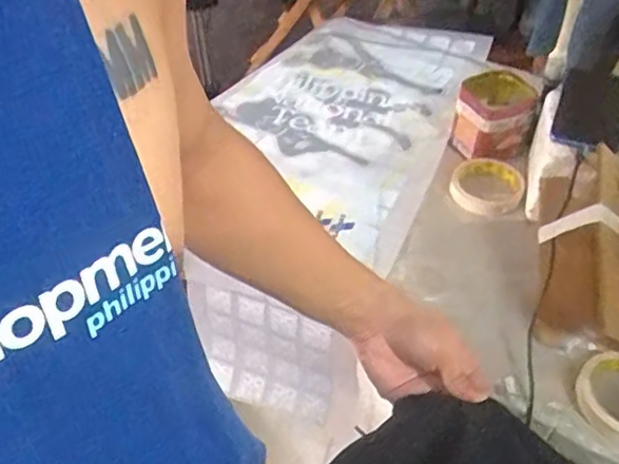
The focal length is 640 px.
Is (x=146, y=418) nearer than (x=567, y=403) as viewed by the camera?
Yes

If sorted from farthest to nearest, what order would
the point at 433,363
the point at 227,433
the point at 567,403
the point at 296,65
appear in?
1. the point at 296,65
2. the point at 567,403
3. the point at 433,363
4. the point at 227,433

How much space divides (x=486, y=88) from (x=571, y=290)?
1.280 ft

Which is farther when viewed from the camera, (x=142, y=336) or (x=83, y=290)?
(x=142, y=336)

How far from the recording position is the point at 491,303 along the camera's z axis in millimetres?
712

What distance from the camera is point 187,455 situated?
1.005ft

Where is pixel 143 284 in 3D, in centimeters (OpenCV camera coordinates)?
(-6.3, 2.0, 24.2)

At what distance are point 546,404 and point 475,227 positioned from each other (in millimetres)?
260

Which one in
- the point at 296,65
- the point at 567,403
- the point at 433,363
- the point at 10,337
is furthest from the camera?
the point at 296,65

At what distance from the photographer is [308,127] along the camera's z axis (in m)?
0.96

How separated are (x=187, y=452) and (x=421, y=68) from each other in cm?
94.1

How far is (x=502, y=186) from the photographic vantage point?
0.89 metres

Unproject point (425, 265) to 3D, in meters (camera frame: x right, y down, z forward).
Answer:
(0.140, 0.040, 0.767)

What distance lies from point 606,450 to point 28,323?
570 millimetres

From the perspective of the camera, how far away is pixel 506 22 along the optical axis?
102.59 inches

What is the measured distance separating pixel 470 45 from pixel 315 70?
0.28 metres

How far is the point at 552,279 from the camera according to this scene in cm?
71.7

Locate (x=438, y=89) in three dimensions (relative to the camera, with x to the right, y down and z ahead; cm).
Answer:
(20.8, -23.1, 102.8)

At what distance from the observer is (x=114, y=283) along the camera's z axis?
0.749 feet

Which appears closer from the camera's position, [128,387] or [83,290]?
[83,290]

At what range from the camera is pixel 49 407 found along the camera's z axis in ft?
0.73

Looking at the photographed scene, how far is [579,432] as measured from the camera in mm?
613

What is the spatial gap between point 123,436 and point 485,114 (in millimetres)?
702
